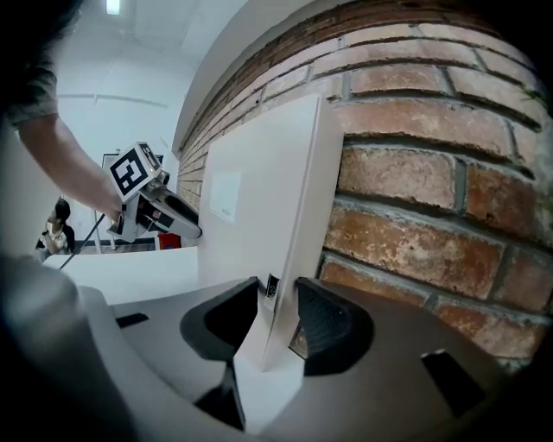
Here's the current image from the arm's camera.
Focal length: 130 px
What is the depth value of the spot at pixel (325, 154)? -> 4.2 inches.
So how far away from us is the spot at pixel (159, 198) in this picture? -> I'd estimate 7.1 inches.
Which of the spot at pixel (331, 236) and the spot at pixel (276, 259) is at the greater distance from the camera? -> I'd go with the spot at pixel (331, 236).
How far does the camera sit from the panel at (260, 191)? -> Somewhere near 4.7 inches.
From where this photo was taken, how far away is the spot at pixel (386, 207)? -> About 3.8 inches from the camera.
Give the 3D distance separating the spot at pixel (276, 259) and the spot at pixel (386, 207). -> Just about 4.2 inches.
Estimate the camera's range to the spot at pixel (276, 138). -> About 4.4 inches from the camera.
